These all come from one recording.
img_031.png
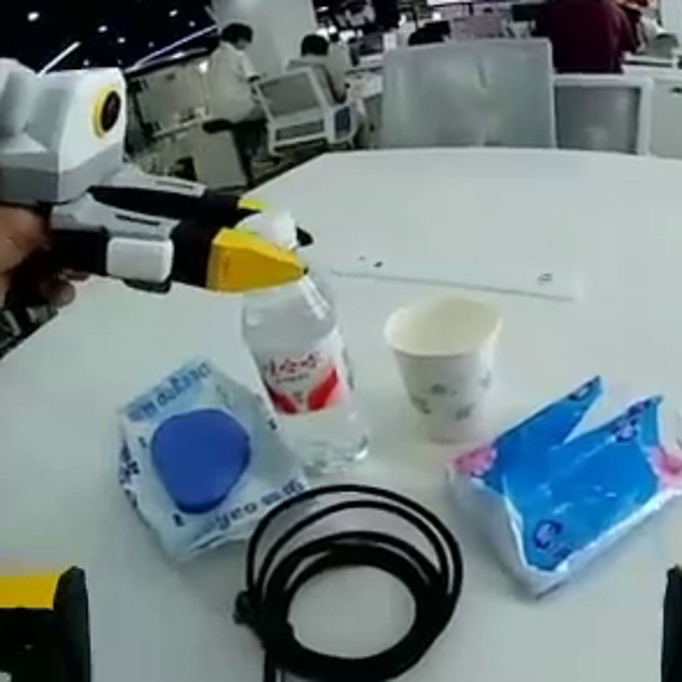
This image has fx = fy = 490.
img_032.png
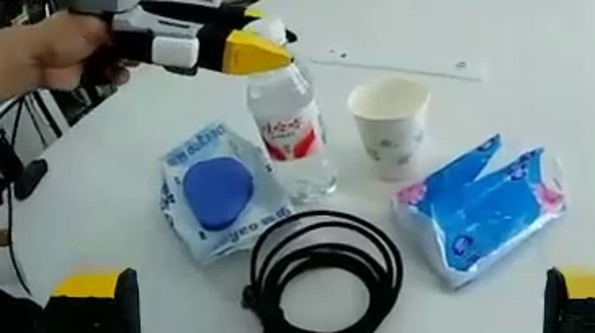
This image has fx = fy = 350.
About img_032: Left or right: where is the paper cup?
right
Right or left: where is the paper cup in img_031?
right
